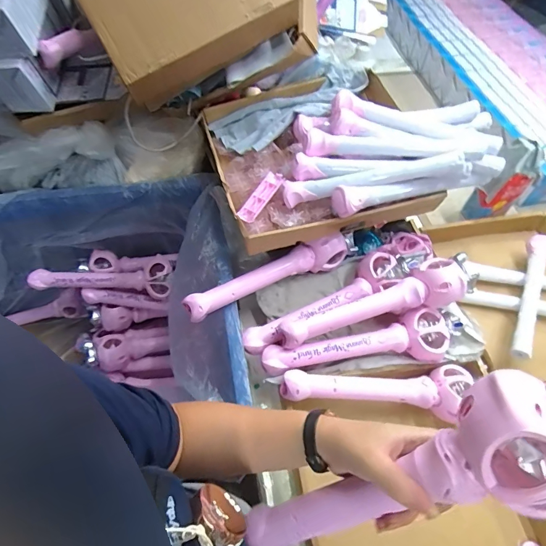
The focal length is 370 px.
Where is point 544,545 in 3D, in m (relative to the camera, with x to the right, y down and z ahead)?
(0.427, 0.429, 0.582)

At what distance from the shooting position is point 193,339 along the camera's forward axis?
0.672m

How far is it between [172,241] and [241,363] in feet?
1.566

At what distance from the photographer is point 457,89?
116.0 cm

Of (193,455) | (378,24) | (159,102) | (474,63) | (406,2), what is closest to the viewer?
(193,455)

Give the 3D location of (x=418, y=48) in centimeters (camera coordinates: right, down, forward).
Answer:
(52.3, -80.8, 132.9)

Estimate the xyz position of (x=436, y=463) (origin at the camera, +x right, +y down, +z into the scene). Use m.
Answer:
(0.128, 0.149, 0.288)

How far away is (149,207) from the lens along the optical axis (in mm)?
854

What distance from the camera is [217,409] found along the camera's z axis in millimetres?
412

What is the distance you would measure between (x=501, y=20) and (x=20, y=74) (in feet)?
5.026

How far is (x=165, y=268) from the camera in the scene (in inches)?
36.24

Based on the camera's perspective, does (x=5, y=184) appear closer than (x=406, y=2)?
Yes

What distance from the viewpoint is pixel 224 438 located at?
1.280 feet

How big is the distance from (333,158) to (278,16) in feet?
0.853

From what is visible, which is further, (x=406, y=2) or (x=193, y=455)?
(x=406, y=2)

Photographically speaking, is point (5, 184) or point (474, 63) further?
point (474, 63)

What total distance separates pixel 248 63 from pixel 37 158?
1.581ft

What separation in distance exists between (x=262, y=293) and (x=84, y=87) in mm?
560

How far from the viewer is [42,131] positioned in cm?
78.7

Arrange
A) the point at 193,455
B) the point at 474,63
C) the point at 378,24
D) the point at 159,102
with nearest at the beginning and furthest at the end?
the point at 193,455 → the point at 159,102 → the point at 378,24 → the point at 474,63

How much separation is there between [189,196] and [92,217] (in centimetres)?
23.8

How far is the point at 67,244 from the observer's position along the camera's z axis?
0.894 meters

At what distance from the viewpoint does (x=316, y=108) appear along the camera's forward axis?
0.758m
